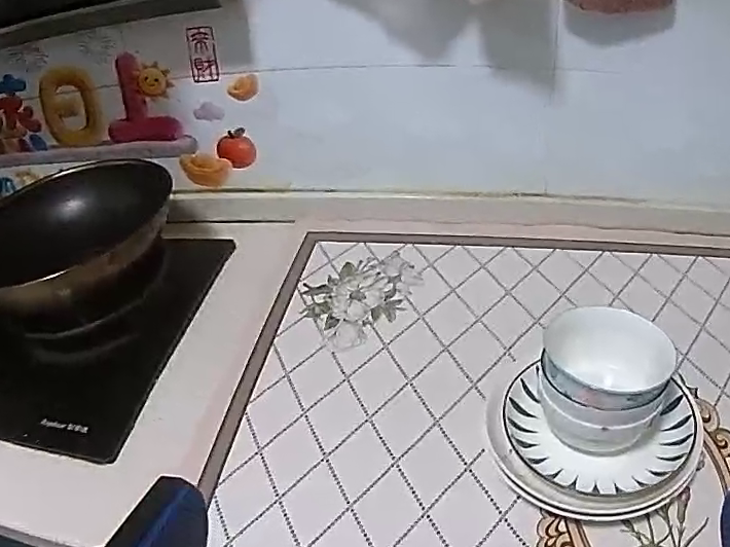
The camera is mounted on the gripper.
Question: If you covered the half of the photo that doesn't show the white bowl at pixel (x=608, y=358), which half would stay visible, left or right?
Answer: right

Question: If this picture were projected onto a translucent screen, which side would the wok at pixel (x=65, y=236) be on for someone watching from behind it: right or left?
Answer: right

